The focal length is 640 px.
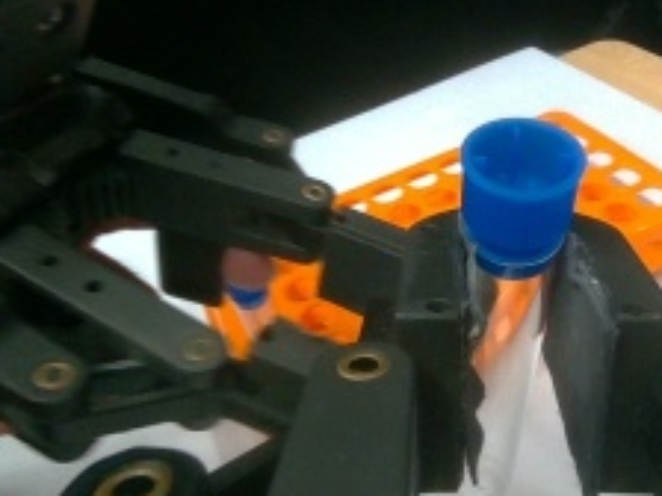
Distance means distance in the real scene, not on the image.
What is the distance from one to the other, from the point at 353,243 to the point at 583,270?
0.278 ft

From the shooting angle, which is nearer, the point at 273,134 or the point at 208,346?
the point at 208,346

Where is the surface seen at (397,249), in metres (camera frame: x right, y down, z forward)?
(0.017, 0.000, 0.157)

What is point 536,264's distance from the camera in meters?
0.076

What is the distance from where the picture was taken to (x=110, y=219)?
0.173 metres

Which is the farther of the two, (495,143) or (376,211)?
(376,211)

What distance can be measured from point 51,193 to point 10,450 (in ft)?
0.806

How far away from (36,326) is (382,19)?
1.118m

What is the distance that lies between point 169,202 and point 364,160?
324mm

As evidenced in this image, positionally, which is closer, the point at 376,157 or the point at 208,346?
the point at 208,346

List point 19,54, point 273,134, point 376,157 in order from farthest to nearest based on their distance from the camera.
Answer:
point 376,157, point 273,134, point 19,54

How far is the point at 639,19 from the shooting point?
141.5 cm

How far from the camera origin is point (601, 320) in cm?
7.1

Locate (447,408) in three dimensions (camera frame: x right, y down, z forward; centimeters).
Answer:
(1.4, 1.9, 7.4)

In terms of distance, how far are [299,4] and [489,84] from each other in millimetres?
610

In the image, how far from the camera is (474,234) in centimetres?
7.5

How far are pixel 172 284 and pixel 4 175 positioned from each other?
66mm

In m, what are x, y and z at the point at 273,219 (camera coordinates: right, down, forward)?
(-0.014, -0.007, 0.168)

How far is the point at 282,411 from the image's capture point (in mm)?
127

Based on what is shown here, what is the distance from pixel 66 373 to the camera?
0.417 ft

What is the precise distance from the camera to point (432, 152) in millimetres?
472

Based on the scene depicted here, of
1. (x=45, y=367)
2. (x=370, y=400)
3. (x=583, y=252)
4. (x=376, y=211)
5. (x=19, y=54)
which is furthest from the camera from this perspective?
(x=376, y=211)

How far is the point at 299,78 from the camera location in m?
1.113
